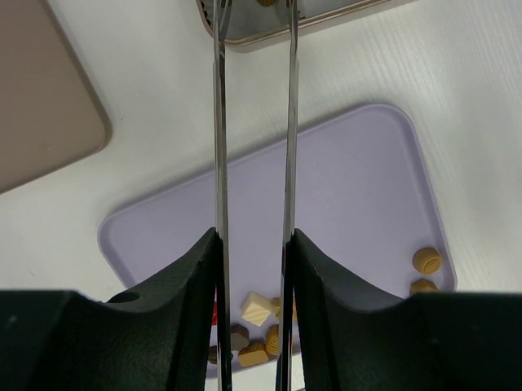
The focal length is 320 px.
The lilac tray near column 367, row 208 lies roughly 7.0 inches from the fingertips.
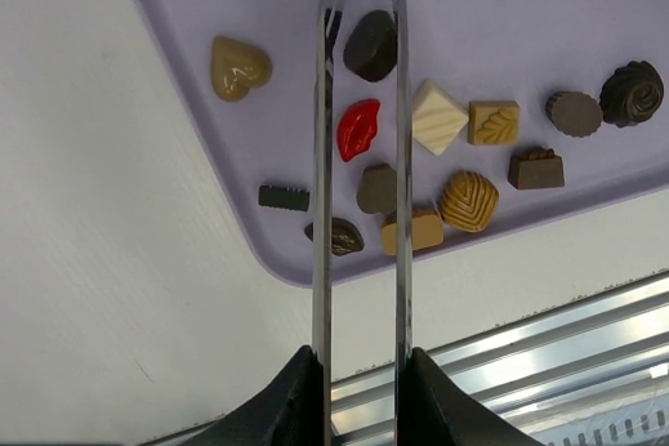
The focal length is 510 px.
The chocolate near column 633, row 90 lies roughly 7.4 inches from the fingertips.
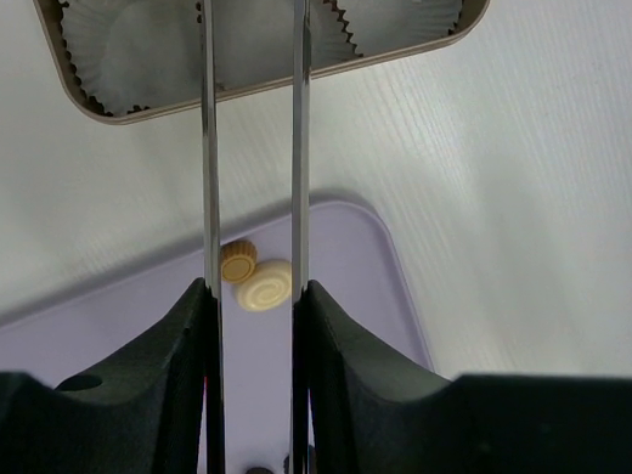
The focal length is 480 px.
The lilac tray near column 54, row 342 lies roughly 7.4 inches from the fingertips.
